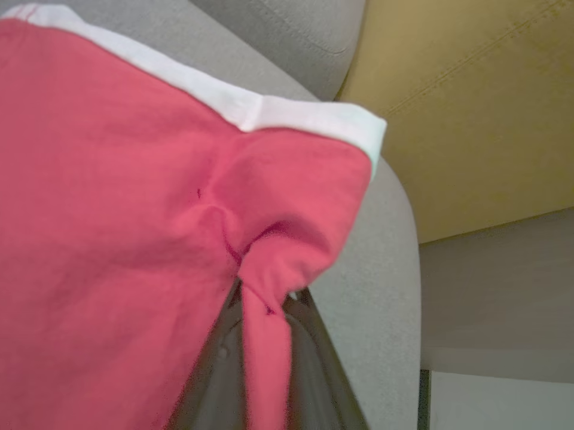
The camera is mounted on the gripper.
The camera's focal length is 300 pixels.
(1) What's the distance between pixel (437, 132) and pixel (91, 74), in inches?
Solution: Approximately 13.6 inches.
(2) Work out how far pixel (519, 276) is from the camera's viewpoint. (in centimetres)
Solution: 44.4 centimetres, roughly.
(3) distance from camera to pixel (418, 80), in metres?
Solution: The depth is 0.345 metres.
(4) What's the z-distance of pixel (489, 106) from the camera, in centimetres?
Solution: I'd say 31.8 centimetres.
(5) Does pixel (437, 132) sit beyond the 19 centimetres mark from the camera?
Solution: Yes
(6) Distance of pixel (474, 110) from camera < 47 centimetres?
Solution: Yes
